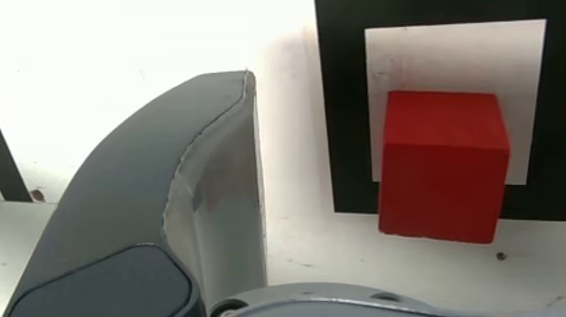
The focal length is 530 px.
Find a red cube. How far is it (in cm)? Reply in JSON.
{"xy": [446, 154], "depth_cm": 16.7}
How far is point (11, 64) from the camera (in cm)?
25.0
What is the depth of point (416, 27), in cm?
19.3
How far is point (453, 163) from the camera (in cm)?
16.7
